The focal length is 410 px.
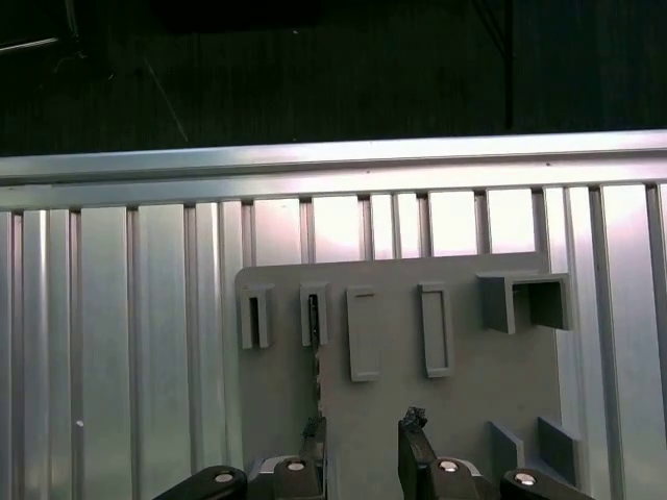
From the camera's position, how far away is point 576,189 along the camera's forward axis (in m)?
0.283

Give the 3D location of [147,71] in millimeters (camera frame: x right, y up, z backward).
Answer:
(-501, 501, -1112)

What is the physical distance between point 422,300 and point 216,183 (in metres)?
0.158

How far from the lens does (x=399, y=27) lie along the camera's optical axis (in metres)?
1.128

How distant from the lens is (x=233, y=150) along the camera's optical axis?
281mm

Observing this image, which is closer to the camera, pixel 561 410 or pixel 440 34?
pixel 561 410

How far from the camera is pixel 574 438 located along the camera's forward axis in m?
0.233

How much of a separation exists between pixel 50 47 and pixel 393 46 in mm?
934

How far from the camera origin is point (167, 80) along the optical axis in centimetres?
111.2

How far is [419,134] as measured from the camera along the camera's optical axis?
110.6cm

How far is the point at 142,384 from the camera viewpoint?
0.897ft

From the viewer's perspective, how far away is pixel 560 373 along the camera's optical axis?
0.276m

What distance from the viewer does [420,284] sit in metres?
0.264

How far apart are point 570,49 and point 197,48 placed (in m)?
1.031

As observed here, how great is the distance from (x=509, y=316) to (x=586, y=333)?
3.42 inches

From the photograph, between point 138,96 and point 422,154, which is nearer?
point 422,154

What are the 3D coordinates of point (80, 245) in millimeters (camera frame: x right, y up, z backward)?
(-171, 7, -278)

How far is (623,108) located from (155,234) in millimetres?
1310

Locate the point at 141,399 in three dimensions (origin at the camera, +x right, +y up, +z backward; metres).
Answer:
(-0.127, -0.096, -0.273)

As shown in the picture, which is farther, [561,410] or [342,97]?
[342,97]

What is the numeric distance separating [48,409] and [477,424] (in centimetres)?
28.4
